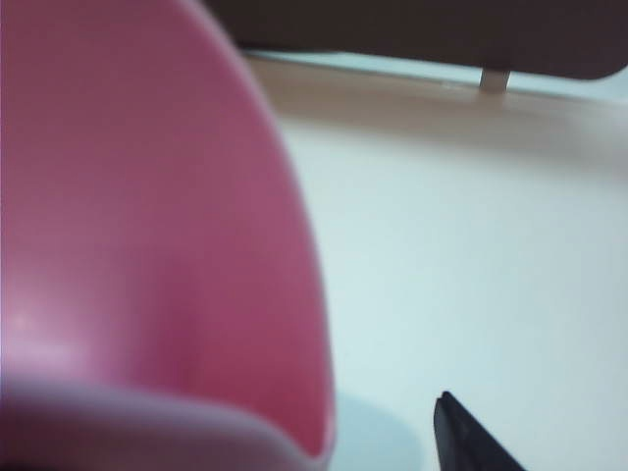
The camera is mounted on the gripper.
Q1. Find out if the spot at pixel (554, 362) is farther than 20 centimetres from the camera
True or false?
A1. True.

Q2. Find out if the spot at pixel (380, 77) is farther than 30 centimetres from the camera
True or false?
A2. True.

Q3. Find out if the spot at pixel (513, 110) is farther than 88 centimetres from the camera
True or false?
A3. False.

